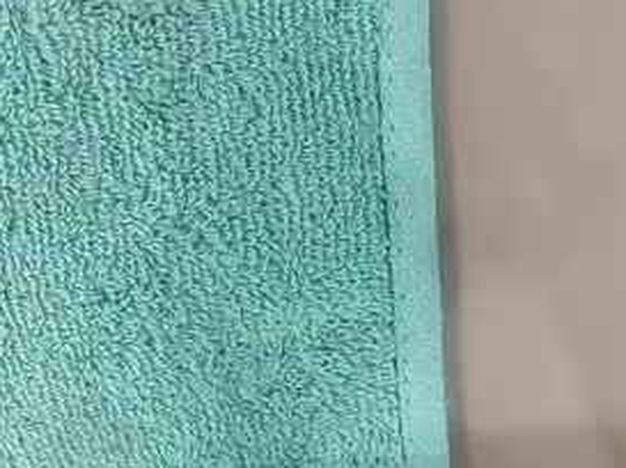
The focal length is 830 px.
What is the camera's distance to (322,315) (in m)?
0.138

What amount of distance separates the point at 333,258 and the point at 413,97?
29 millimetres

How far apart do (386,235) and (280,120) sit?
0.082 feet

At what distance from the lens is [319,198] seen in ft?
0.436

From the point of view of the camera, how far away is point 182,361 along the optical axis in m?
0.144

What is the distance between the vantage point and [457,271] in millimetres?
134

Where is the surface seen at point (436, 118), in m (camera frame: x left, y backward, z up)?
(-0.019, -0.128, 0.018)

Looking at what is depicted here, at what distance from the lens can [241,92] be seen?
13.0cm

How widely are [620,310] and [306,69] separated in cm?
6.5

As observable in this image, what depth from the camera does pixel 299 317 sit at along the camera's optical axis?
0.456 feet

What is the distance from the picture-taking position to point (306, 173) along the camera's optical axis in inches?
5.20

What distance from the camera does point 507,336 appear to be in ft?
0.446

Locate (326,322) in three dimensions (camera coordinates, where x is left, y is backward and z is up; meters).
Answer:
(-0.002, -0.139, -0.015)

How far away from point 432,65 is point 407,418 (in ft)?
0.199

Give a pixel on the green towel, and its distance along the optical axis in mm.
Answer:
[44,150], 136 mm
